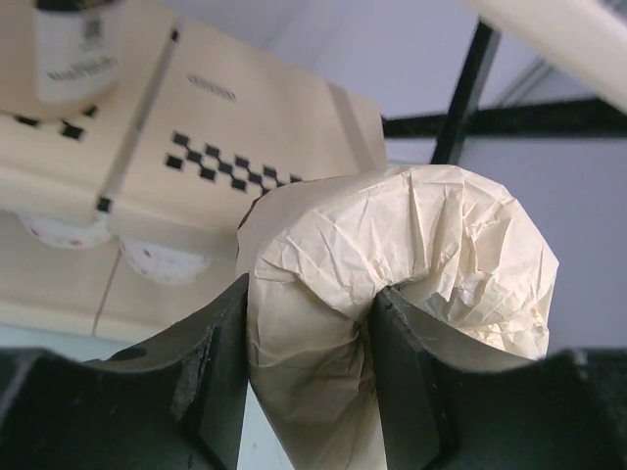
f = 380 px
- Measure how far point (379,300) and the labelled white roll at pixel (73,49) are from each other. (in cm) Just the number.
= 22.6
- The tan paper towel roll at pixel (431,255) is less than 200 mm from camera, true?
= yep
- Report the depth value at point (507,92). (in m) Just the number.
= 0.774
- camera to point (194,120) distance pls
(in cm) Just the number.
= 31.1
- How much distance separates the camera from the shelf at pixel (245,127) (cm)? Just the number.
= 33.6
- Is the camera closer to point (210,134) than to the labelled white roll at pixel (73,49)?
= nope
